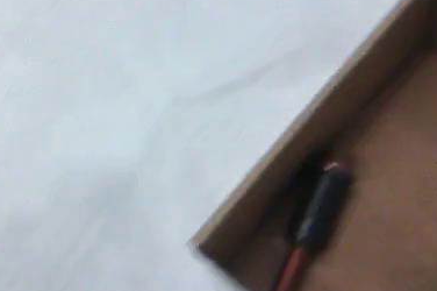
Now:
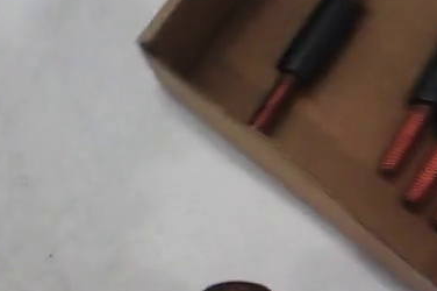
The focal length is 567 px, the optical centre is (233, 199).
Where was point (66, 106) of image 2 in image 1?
out of view
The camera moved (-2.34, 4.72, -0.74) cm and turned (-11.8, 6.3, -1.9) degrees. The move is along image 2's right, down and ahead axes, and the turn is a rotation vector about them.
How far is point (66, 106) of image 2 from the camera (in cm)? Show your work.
In image 1: out of view, so can't triangulate
Depth ≈ 24.5 cm
